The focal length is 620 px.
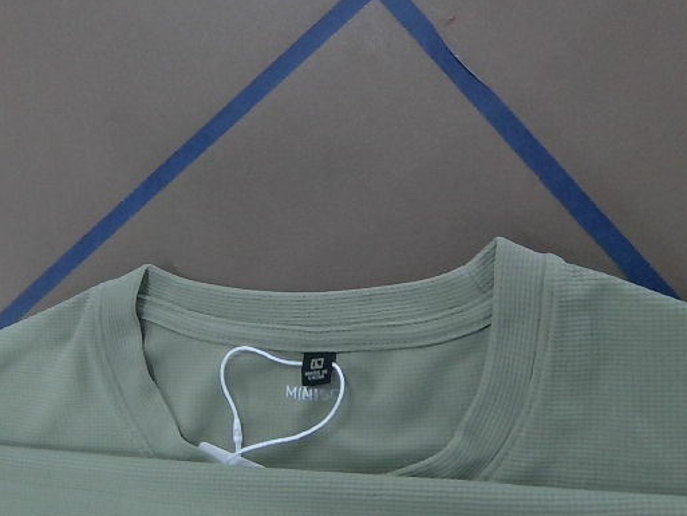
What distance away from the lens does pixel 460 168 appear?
265mm

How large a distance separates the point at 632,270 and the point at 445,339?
0.08 metres

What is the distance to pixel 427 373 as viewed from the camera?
0.26 meters

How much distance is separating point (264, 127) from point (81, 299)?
0.12m

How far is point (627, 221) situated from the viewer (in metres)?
0.25

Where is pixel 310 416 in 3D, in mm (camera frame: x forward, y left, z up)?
(272, 15, -69)

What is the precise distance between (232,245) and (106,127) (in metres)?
0.09

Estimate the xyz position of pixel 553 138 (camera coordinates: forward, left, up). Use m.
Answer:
(0.256, -0.086, 0.049)

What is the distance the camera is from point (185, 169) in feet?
0.97

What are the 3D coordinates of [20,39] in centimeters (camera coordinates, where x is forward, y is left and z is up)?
(32.3, 17.4, 11.8)

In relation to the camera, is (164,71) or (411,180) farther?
(164,71)

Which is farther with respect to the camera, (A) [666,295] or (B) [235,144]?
(B) [235,144]

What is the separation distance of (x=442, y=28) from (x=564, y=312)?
13.1 centimetres

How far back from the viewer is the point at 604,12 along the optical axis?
25.3 cm

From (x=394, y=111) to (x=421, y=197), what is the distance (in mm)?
40

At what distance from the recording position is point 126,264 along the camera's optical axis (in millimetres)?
300

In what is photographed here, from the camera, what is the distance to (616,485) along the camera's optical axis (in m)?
0.24

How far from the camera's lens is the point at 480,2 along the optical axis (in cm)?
26.6

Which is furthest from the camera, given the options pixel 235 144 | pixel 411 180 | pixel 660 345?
pixel 235 144

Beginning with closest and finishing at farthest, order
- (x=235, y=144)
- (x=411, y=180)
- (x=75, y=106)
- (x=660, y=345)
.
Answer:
(x=660, y=345), (x=411, y=180), (x=235, y=144), (x=75, y=106)

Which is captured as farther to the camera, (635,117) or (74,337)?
(74,337)

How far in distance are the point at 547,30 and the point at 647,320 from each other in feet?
0.41

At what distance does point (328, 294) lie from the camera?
0.27m
